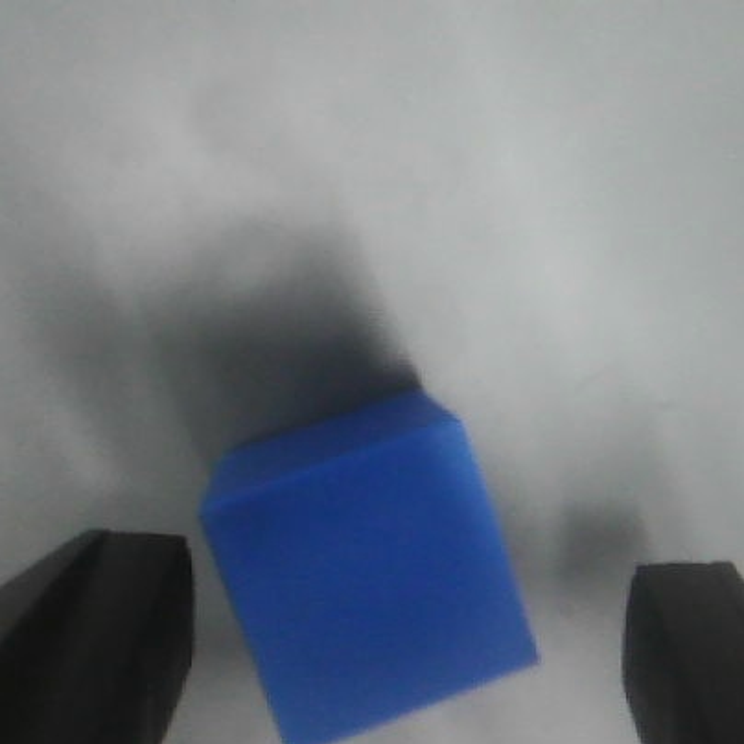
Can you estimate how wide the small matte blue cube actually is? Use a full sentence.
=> To fit around the small matte blue cube, the fingers should spread 36 millimetres.
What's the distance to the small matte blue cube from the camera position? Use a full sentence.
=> Looking through the camera, the small matte blue cube is about 119 millimetres away.
